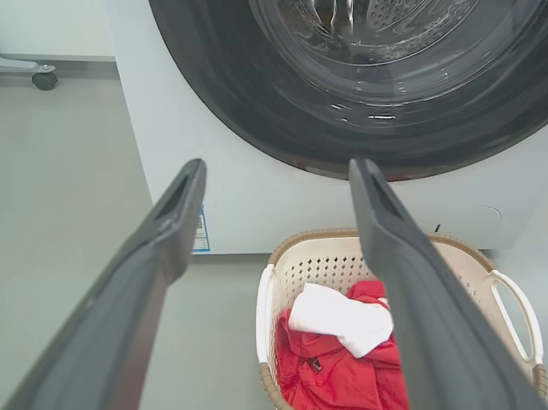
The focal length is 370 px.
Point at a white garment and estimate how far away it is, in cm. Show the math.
Pixel: (325, 312)
Edges: (296, 299), (387, 339)
Size in the image = √((387 − 296)² + (339 − 299)²) = 99 px
True size ≈ 12.6 cm
Depth = focal length × true size ÷ size in the image = 370 × 12.6 ÷ 99 = 47.1 cm
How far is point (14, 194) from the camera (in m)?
0.762
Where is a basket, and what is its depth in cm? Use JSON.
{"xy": [316, 256], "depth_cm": 51.6}
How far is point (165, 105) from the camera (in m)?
0.443
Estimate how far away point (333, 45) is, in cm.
43.1
